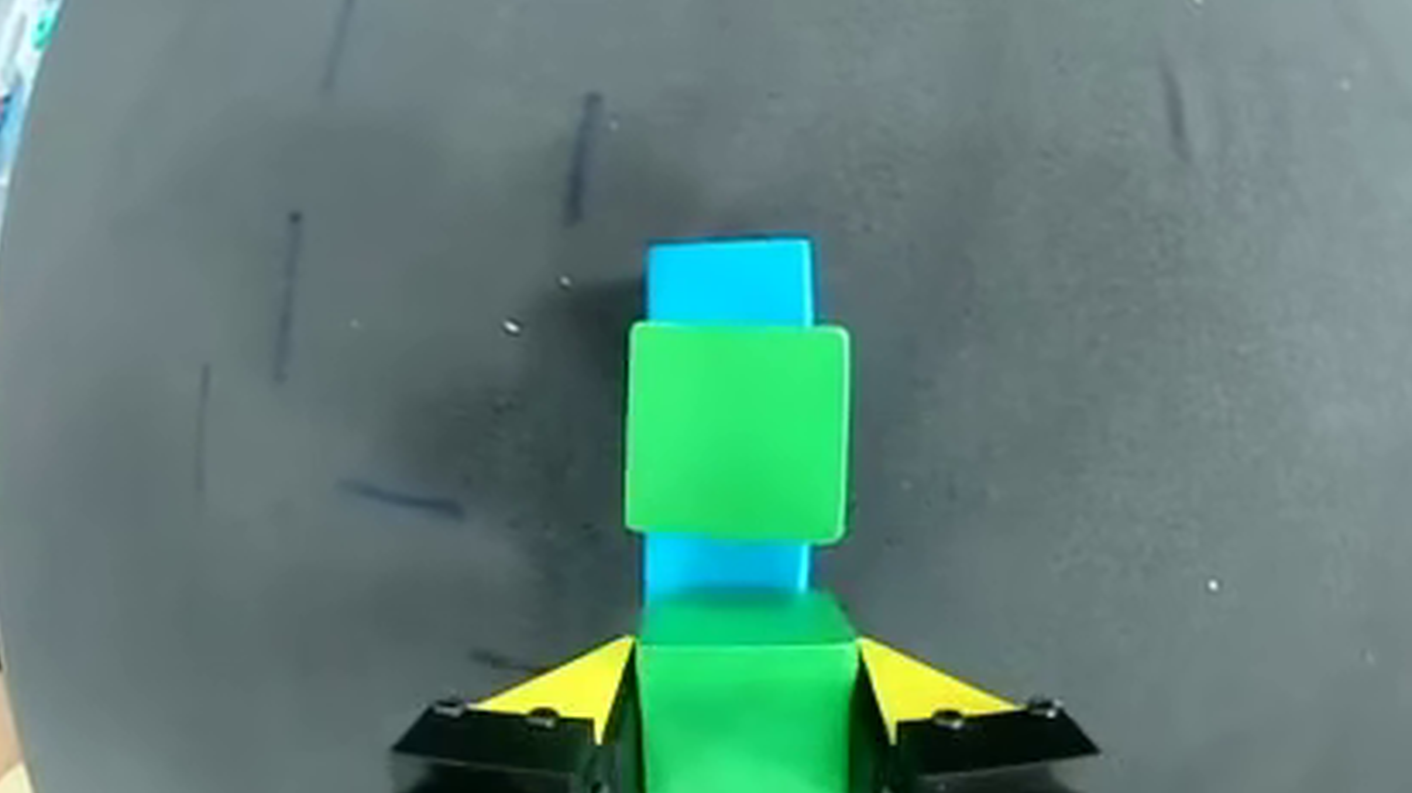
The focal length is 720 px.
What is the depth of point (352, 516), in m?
0.165
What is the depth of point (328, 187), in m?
0.169
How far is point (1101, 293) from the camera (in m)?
0.150
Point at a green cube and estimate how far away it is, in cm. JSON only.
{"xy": [736, 410], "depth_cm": 9.7}
